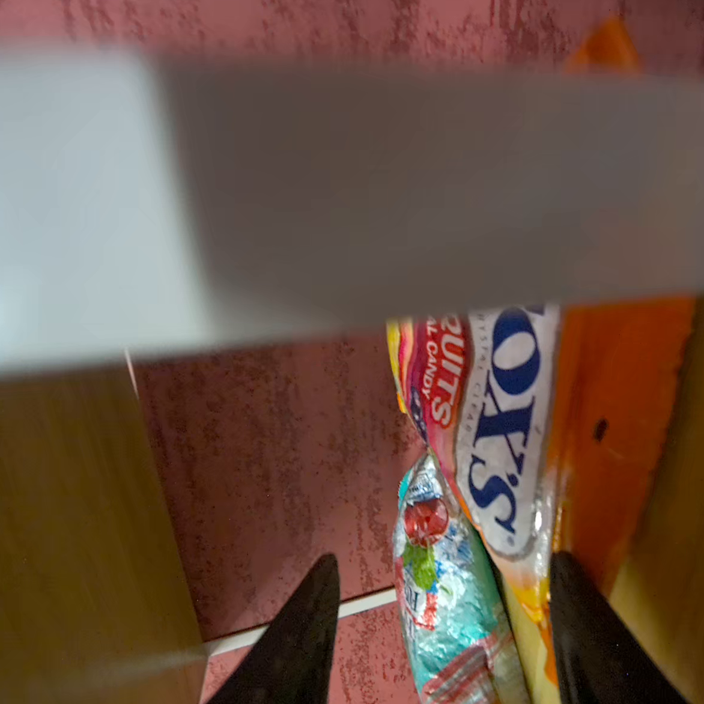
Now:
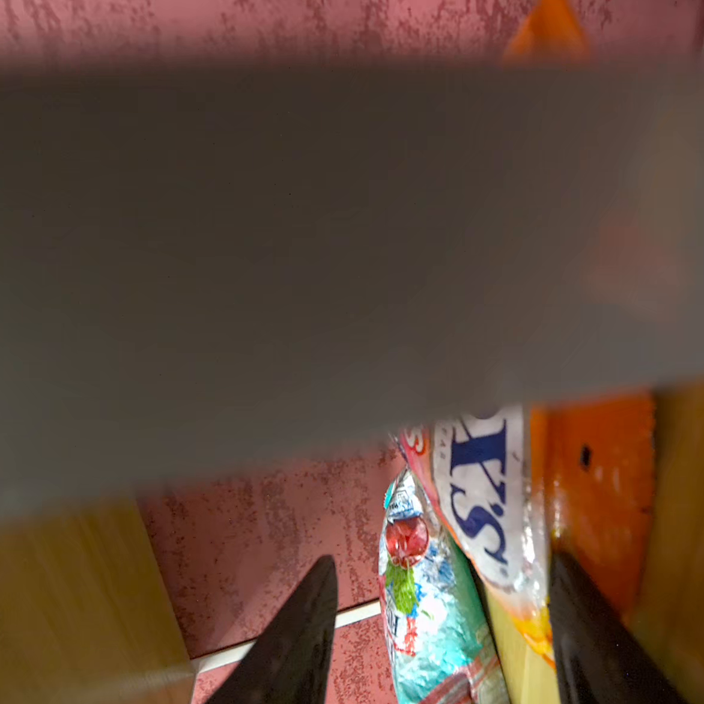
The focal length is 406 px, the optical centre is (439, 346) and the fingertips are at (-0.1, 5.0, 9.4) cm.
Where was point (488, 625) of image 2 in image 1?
[503, 603]
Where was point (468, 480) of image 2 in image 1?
[489, 451]
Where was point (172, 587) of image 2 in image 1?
[190, 569]
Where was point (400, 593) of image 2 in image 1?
[420, 571]
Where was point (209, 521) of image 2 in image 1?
[227, 506]
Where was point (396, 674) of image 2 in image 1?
[415, 648]
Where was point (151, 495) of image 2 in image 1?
[174, 475]
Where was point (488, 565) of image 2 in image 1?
[495, 534]
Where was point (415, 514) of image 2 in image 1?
[435, 496]
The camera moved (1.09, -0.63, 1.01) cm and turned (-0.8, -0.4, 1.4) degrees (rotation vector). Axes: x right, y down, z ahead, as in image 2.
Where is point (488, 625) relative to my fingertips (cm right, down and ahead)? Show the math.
Match in image 1: (503, 603)
Lens distortion: small
Without the rotation = (503, 603) rotated by (0.8, 0.4, -1.4) degrees = (511, 594)
Disparity in y = 594 - 625 = -31 px
Pixels from centre = 594 - 346 = 248 px
Depth = (focal length × move down - pixels from centre × move ahead) / disparity = (406 × (-0.63) - 248 × 1.01) / (-31) = (-255.78 - 250.48) / (-31) = -506.26 / (-31) = 16.3 cm
Right of the camera ≈ 2.0 cm
Down from the camera ≈ 10.5 cm
From the fingertips = (right, down, depth) - fingertips = (2.0, 10.5, 16.3) - (-0.1, 5.0, 9.4) = (2.1, 5.5, 6.9) cm
Would the fingertips close on that exact spot? no
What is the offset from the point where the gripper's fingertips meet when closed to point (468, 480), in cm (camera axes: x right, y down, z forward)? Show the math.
Match in image 1: (489, 451)
Lens distortion: small
Without the rotation = (489, 451) rotated by (0.8, 0.4, -1.4) degrees = (494, 444)
Disparity in y = 444 - 480 = -36 px
Pixels from centre = 444 - 346 = 98 px
Depth = (focal length × move down - pixels from centre × move ahead) / disparity = (406 × (-0.63) - 98 × 1.01) / (-36) = (-255.78 - 98.98) / (-36) = -354.76 / (-36) = 9.9 cm
Right of the camera ≈ 0.7 cm
Down from the camera ≈ 3.1 cm
From the fingertips = (right, down, depth) - fingertips = (0.7, 3.1, 9.9) - (-0.1, 5.0, 9.4) = (0.8, -1.9, 0.5) cm
Would the fingertips close on that exact spot? maybe
